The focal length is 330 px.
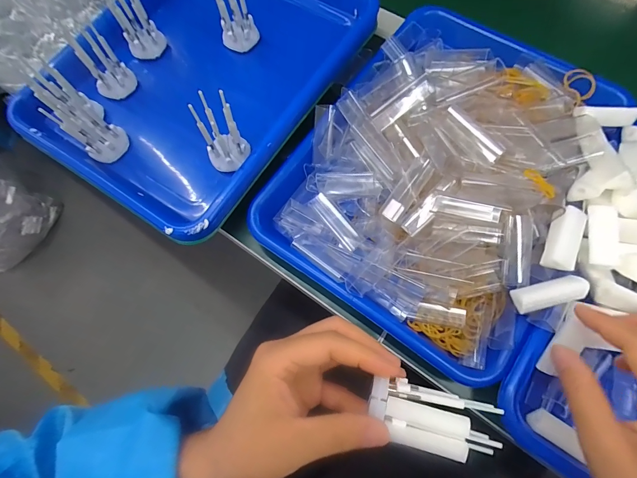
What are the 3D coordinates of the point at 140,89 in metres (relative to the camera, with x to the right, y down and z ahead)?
(-0.195, -0.163, 0.365)

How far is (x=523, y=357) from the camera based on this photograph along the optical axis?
25.4 cm

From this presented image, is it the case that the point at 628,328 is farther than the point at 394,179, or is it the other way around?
the point at 394,179

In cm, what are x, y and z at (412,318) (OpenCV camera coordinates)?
(8.1, 6.8, 28.7)

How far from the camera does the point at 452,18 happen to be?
363 mm

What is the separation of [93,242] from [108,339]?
315 millimetres

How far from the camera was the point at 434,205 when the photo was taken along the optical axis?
281 millimetres

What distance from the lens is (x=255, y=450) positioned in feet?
0.62

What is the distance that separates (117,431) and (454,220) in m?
0.29

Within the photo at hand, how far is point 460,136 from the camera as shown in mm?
276

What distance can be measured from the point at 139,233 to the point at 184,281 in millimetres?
207

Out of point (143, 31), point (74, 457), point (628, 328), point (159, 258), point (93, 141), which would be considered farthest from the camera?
point (159, 258)

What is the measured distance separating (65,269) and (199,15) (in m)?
1.08

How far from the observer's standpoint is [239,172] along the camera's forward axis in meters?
0.30

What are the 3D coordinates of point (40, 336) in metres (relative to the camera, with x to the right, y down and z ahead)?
(-0.968, 0.340, 1.163)

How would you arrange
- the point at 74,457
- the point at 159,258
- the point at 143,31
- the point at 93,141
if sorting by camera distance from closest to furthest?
the point at 74,457 → the point at 93,141 → the point at 143,31 → the point at 159,258

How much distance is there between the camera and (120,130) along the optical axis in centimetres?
32.7

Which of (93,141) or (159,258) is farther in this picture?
(159,258)

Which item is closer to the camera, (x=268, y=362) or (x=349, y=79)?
(x=268, y=362)

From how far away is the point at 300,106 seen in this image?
335 millimetres

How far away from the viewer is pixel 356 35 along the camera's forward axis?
14.11 inches

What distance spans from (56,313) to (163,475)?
1.21 m

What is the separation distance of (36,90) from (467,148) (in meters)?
0.37
